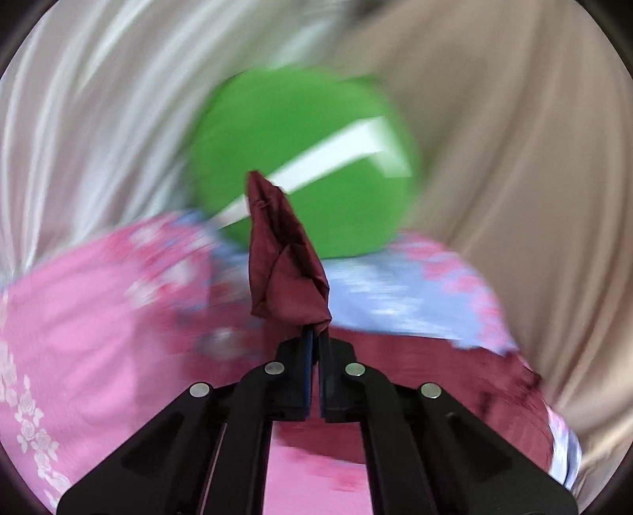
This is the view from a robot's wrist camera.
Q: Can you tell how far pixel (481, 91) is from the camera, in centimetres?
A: 30.5 cm
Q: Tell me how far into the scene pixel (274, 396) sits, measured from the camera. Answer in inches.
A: 2.6 in
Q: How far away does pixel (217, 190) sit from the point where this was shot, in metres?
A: 0.273 m
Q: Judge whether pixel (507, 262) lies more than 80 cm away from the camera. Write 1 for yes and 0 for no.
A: 0
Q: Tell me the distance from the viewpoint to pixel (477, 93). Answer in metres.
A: 0.313 m
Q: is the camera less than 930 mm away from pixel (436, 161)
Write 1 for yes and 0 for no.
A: 1
